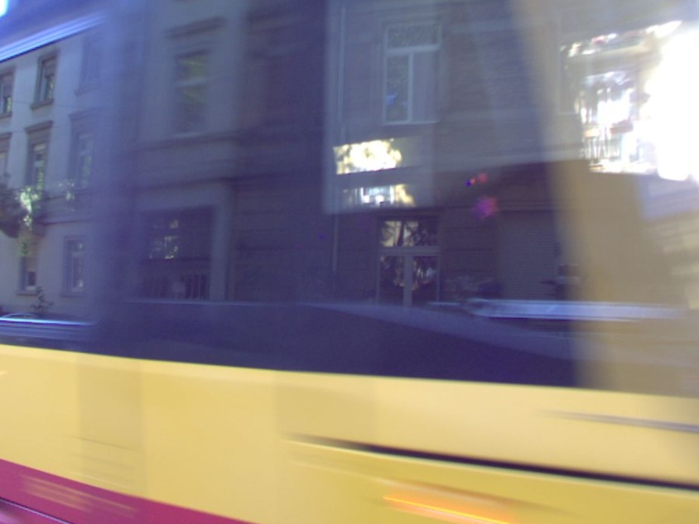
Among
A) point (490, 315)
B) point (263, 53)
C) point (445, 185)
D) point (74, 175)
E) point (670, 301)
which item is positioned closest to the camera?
point (670, 301)

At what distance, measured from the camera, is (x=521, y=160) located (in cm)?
222

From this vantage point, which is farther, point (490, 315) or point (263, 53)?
point (263, 53)

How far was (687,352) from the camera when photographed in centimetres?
201

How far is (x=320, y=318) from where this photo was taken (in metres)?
2.43

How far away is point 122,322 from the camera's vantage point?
116 inches

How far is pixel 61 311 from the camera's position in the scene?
342 centimetres

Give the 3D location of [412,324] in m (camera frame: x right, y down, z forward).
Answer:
(0.16, 0.16, 2.27)

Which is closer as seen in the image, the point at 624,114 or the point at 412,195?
the point at 624,114

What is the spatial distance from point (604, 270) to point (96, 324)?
1841 millimetres

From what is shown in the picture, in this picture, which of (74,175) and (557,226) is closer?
(557,226)

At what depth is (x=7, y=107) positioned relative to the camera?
11.2 feet

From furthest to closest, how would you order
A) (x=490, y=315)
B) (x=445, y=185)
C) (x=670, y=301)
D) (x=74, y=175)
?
(x=74, y=175) > (x=445, y=185) > (x=490, y=315) > (x=670, y=301)

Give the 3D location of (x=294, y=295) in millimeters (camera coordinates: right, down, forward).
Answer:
(-170, 98, 2504)

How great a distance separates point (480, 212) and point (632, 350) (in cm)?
52

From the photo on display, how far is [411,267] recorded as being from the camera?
2.32m

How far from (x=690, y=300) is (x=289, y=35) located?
1453mm

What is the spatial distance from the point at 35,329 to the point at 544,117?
2147mm

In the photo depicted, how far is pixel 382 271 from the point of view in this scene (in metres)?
2.33

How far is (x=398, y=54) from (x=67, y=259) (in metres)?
5.82

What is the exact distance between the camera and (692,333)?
2004mm

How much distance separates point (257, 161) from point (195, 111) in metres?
3.39

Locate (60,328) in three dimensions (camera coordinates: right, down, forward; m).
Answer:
(-1.13, 0.25, 3.11)
